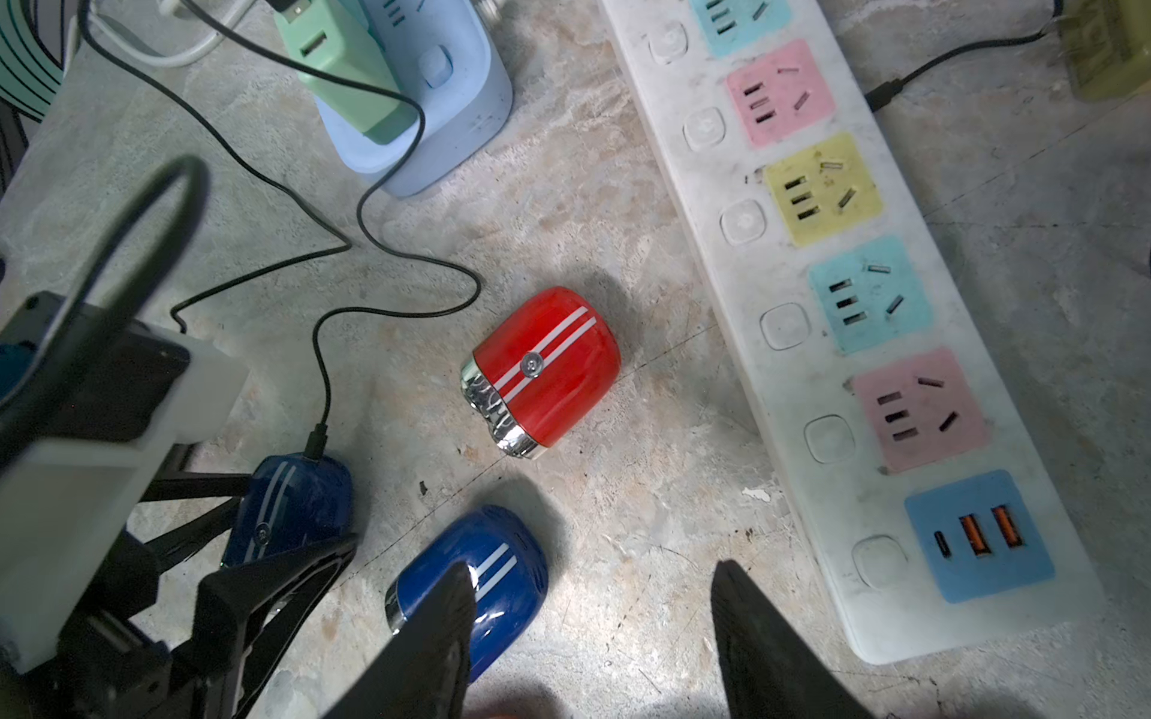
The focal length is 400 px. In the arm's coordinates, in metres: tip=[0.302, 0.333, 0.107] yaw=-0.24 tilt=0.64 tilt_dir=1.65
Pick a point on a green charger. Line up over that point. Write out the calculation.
Green charger: at (370, 109)
Spot straight below the gripper: (633, 501)
Offset right in the image ≈ -0.112 m
Offset up in the image ≈ 0.163 m
Image right, in the arm's axes = (cos(yaw), sin(yaw)) = (cos(-0.24), sin(-0.24)) = (0.971, -0.238)
Image up, in the arm's axes = (-sin(yaw), cos(yaw)) = (0.238, 0.971)
Move = offset right * image right + offset up * image up = -0.112 * (0.971, -0.238) + 0.163 * (0.238, 0.971) = (-0.070, 0.185) m
Target = tip + move = (0.302, 0.333) + (-0.070, 0.185) = (0.232, 0.518) m
Length of the move = sqrt((-0.070)^2 + 0.185^2) = 0.198 m
Already lined up (within 0.02 m)? 0.198 >= 0.02, so no
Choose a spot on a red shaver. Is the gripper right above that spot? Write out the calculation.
Red shaver: at (541, 368)
Spot straight below the gripper: (633, 501)
Offset right in the image ≈ -0.036 m
Offset up in the image ≈ 0.056 m
Image right, in the arm's axes = (cos(yaw), sin(yaw)) = (cos(-0.24), sin(-0.24)) = (0.971, -0.238)
Image up, in the arm's axes = (-sin(yaw), cos(yaw)) = (0.238, 0.971)
Move = offset right * image right + offset up * image up = -0.036 * (0.971, -0.238) + 0.056 * (0.238, 0.971) = (-0.022, 0.063) m
Target = tip + move = (0.302, 0.333) + (-0.022, 0.063) = (0.280, 0.396) m
Length of the move = sqrt((-0.022)^2 + 0.063^2) = 0.067 m
Lined up (within 0.02 m)? 0.067 >= 0.02, so no
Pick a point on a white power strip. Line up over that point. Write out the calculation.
White power strip: at (703, 187)
Spot straight below the gripper: (633, 501)
Offset right in the image ≈ 0.033 m
Offset up in the image ≈ 0.126 m
Image right, in the arm's axes = (cos(yaw), sin(yaw)) = (cos(-0.24), sin(-0.24)) = (0.971, -0.238)
Image up, in the arm's axes = (-sin(yaw), cos(yaw)) = (0.238, 0.971)
Move = offset right * image right + offset up * image up = 0.033 * (0.971, -0.238) + 0.126 * (0.238, 0.971) = (0.062, 0.114) m
Target = tip + move = (0.302, 0.333) + (0.062, 0.114) = (0.364, 0.447) m
Length of the move = sqrt(0.062^2 + 0.114^2) = 0.130 m
Already lined up (within 0.02 m)? 0.130 >= 0.02, so no
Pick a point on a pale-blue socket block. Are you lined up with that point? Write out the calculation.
Pale-blue socket block: at (461, 93)
Spot straight below the gripper: (633, 501)
Offset right in the image ≈ -0.080 m
Offset up in the image ≈ 0.182 m
Image right, in the arm's axes = (cos(yaw), sin(yaw)) = (cos(-0.24), sin(-0.24)) = (0.971, -0.238)
Image up, in the arm's axes = (-sin(yaw), cos(yaw)) = (0.238, 0.971)
Move = offset right * image right + offset up * image up = -0.080 * (0.971, -0.238) + 0.182 * (0.238, 0.971) = (-0.034, 0.196) m
Target = tip + move = (0.302, 0.333) + (-0.034, 0.196) = (0.268, 0.529) m
Length of the move = sqrt((-0.034)^2 + 0.196^2) = 0.199 m
Lined up (within 0.02 m)? 0.199 >= 0.02, so no
